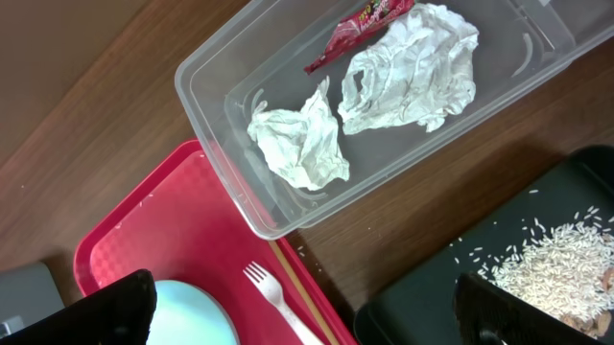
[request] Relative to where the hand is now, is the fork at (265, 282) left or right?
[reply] Left.
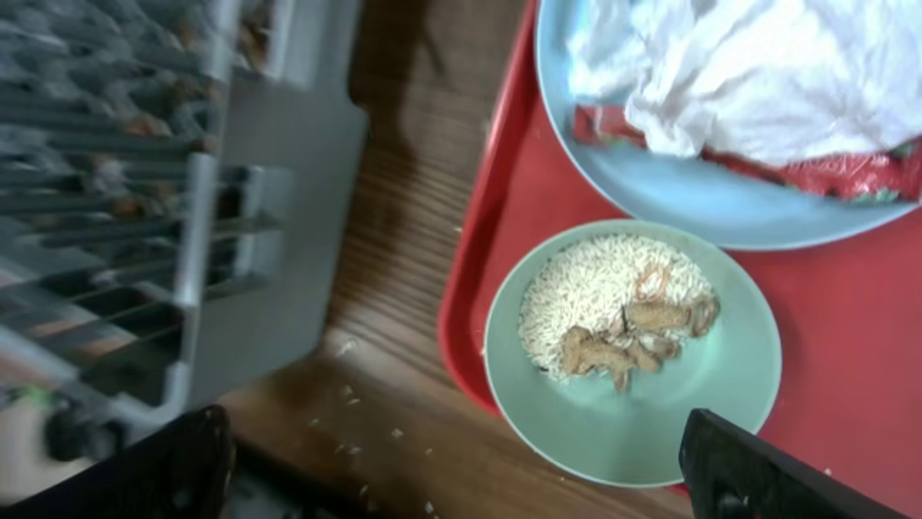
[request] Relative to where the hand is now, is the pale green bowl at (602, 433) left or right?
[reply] Right.
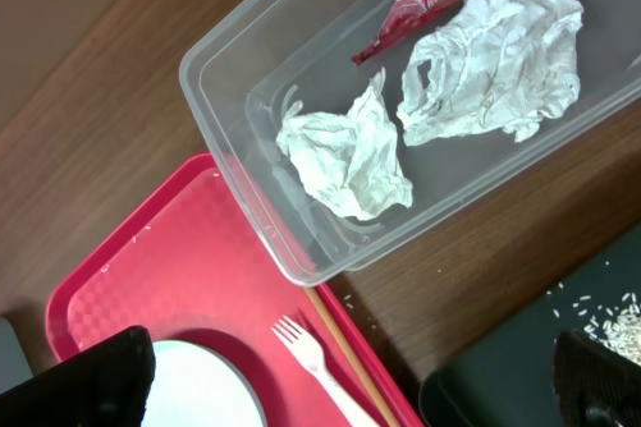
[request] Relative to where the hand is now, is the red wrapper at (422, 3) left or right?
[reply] Right.
